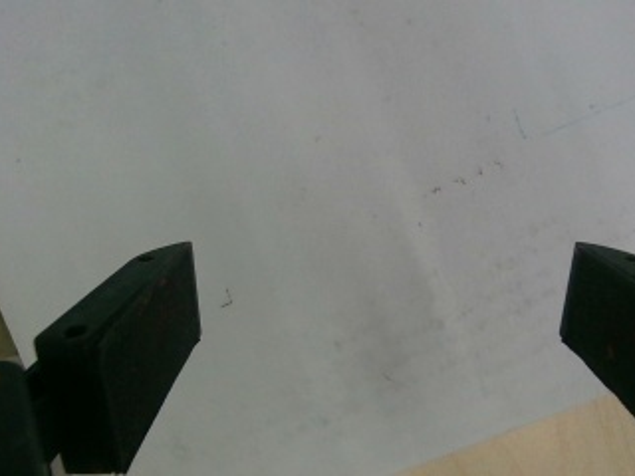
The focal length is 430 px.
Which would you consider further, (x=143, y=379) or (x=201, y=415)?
(x=201, y=415)

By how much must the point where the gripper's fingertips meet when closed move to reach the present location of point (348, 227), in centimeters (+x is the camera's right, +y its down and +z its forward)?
(0.0, -1.1, 8.4)

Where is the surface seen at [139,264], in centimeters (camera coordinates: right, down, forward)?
(-3.5, 0.5, 8.7)

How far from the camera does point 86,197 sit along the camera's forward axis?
0.665ft

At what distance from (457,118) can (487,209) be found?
43 millimetres

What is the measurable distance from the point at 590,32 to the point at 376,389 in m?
0.187

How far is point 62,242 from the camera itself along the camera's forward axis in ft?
0.672

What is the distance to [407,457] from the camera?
201 millimetres

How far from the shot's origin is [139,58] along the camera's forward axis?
197 mm

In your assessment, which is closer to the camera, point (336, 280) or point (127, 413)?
point (127, 413)

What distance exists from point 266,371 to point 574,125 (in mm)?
179

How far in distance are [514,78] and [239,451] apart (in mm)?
213

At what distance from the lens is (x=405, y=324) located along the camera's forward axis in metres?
0.197

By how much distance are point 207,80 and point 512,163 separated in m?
0.142

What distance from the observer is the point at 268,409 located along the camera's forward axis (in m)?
0.204

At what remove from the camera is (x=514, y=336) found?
194 mm

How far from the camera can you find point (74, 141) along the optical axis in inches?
7.93

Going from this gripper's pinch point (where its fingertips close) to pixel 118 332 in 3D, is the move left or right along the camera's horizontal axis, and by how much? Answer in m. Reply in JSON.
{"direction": "left", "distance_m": 0.045}

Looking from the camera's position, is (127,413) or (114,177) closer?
(127,413)

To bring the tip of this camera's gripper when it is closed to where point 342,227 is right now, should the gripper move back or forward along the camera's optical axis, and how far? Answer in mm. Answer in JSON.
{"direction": "forward", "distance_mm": 84}

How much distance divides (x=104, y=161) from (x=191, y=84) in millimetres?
53

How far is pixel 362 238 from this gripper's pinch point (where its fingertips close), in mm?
84

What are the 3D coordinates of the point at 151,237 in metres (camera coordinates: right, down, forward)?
(-0.076, 0.000, 0.202)

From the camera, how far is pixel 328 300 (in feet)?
0.650

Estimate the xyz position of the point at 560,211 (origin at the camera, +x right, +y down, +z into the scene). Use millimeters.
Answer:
(110, -12, 189)
